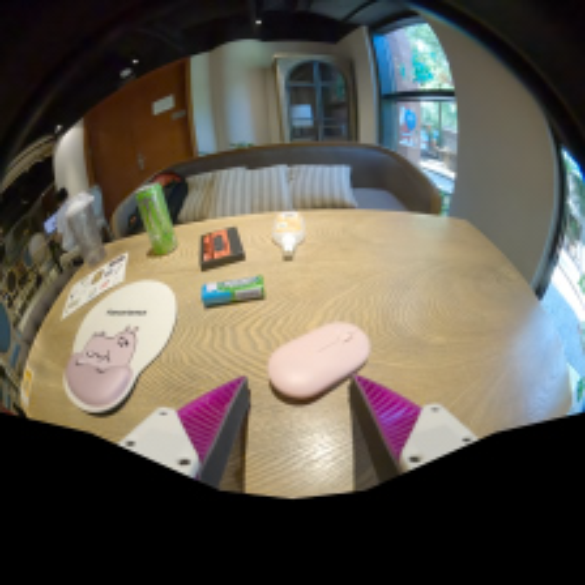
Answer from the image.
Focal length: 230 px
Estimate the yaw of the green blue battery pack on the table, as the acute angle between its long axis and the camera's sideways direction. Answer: 8°
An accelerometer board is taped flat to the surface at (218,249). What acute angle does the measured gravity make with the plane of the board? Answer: 89°
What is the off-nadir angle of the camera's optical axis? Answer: 49°
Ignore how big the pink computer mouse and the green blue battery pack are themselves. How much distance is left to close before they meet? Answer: 9.1 cm
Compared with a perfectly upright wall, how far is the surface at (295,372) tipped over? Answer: 85°
